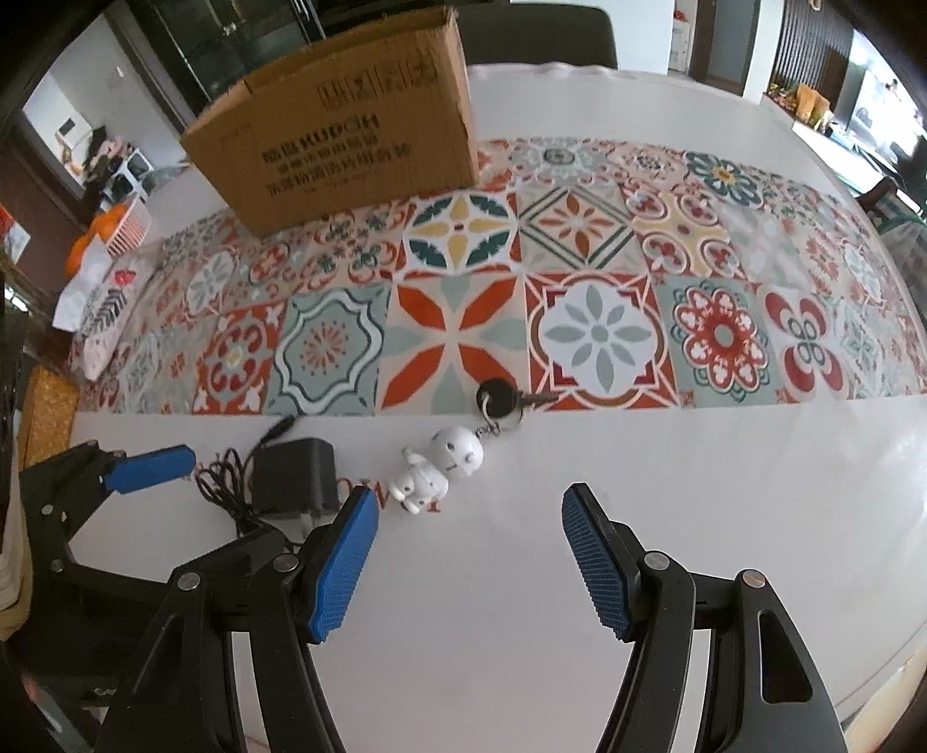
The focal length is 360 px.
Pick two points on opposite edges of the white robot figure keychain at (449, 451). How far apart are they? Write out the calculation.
Real size ≈ 8.7 cm
Endpoints: (394, 498), (521, 392)
Size in pixels = sqrt((521 - 394)^2 + (498 - 392)^2) = 165 px
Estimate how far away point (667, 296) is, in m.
0.206
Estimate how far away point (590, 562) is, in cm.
9.2
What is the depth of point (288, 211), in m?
0.269
